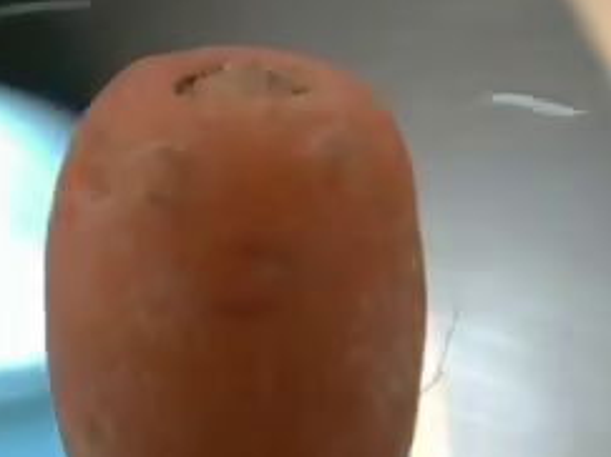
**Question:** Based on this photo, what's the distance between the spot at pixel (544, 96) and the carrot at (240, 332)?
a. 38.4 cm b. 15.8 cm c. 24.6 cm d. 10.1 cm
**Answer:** b.

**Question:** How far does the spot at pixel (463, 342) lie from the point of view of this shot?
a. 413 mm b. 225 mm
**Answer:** b.

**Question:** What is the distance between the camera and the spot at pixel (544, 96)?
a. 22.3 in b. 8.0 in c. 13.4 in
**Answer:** b.

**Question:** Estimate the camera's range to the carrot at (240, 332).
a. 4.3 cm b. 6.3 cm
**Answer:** b.

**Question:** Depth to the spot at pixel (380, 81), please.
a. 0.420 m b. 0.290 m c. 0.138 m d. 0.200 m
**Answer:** d.

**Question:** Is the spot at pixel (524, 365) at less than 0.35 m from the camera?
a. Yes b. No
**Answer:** a.

